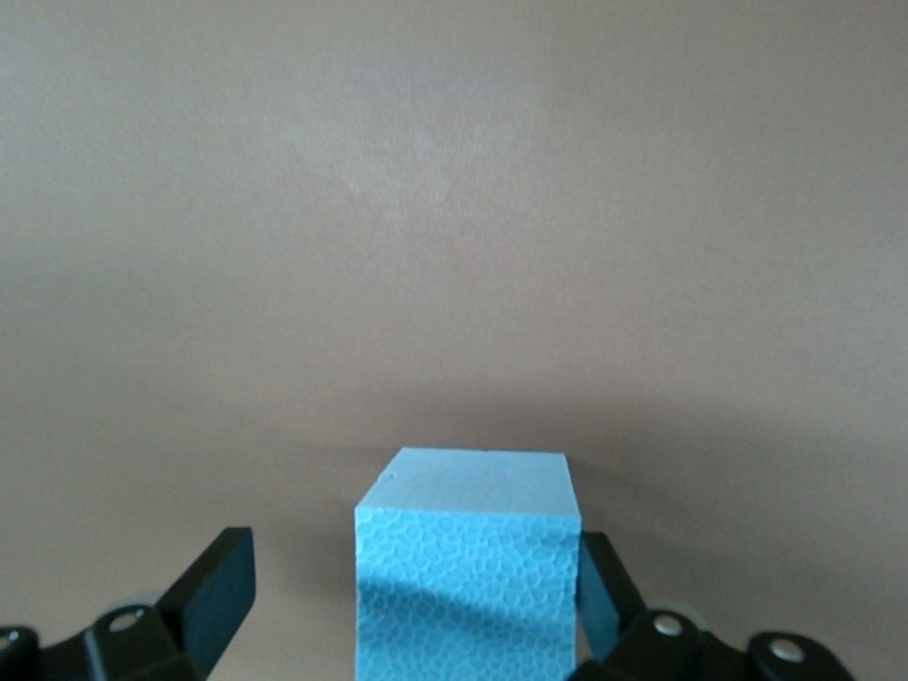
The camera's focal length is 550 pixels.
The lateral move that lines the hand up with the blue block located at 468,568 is 14 mm to the right.
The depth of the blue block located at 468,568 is 142 mm.
